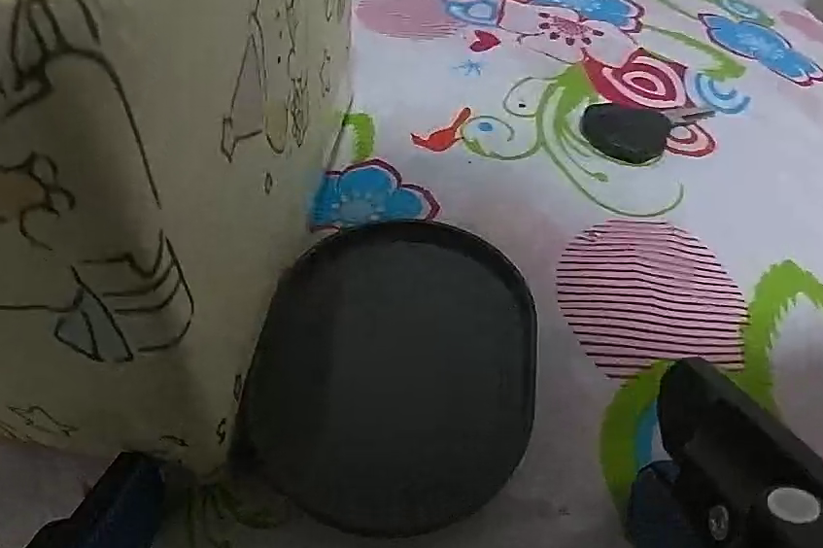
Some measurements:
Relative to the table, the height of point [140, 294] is 0.062m.
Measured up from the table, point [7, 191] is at 0.079m.
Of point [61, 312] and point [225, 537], point [61, 312] is higher.
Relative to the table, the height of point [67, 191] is 0.079m.
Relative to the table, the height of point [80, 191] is 0.078m.
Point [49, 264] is 0.068m above the table.
